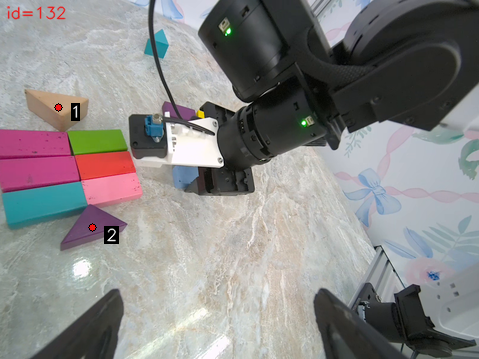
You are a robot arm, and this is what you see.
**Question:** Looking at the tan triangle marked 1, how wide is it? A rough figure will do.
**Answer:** 3 cm

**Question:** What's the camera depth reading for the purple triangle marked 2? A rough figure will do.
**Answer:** 19 cm

